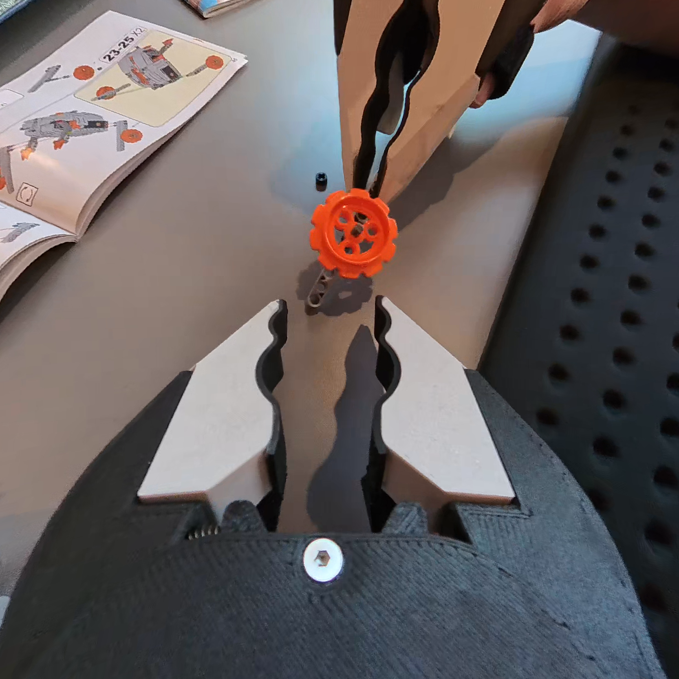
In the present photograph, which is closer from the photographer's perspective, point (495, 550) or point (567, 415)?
point (495, 550)

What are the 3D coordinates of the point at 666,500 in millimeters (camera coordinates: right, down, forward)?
(124, 61, 130)

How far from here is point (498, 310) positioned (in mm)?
178

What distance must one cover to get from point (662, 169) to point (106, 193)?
0.325m

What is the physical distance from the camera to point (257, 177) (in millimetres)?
202

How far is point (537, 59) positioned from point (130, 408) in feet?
1.229

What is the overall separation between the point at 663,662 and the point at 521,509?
11.6cm

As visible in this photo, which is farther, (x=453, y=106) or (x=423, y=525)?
(x=453, y=106)

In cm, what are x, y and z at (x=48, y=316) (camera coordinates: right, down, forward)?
(-14.9, -1.2, 16.4)

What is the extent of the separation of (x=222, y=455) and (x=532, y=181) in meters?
0.241

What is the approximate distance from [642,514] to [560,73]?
0.990 feet

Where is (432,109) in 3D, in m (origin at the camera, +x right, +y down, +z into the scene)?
(0.038, -0.096, 0.136)

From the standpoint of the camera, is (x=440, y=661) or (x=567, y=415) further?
(x=567, y=415)

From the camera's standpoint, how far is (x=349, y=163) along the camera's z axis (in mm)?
153

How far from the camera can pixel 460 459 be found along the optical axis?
7.0 cm

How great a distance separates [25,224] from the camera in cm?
16.7

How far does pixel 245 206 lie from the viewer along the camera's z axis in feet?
0.636

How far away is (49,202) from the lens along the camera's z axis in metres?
0.178

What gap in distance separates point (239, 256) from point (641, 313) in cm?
20.3

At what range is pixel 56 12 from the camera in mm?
248

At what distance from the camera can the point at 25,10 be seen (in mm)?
247
